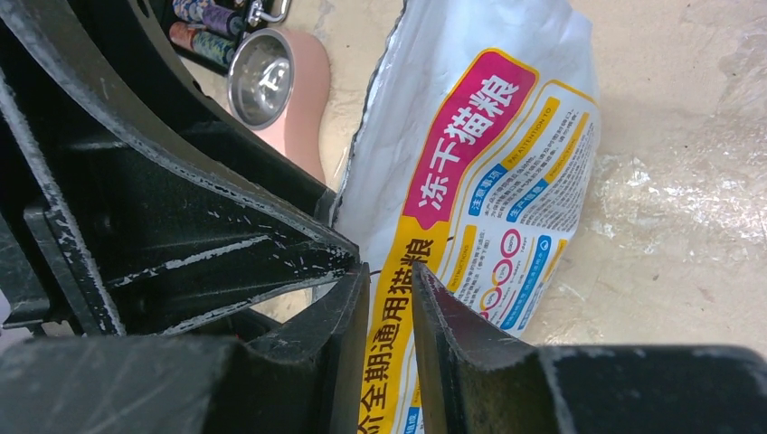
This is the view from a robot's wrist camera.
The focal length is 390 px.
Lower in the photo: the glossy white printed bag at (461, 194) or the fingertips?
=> the fingertips
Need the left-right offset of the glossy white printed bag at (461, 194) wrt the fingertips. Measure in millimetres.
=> 37 millimetres to the right
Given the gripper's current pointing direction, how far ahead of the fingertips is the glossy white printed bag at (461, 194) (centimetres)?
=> about 6.2 centimetres
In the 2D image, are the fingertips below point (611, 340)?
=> no
